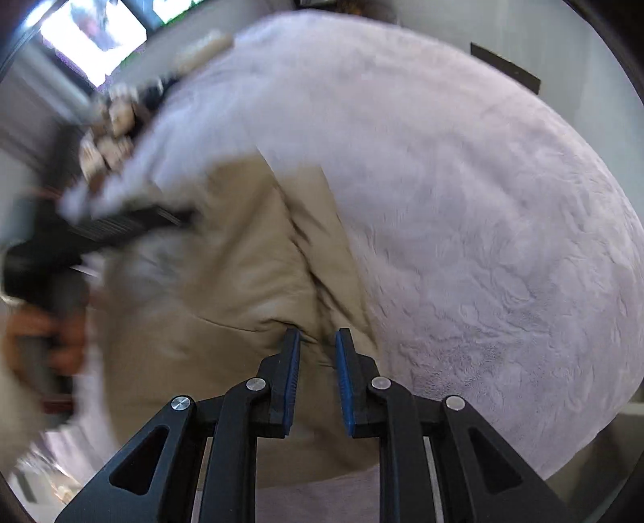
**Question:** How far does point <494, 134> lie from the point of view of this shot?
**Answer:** 7.7 inches

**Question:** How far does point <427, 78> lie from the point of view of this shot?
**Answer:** 10.1 inches

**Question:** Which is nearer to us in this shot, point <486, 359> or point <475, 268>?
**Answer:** point <486, 359>

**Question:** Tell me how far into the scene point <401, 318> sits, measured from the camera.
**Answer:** 7.7 inches

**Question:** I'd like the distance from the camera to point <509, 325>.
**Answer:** 6.3 inches

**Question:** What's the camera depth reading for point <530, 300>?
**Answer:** 6.2 inches

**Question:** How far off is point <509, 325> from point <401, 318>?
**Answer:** 3.8 inches

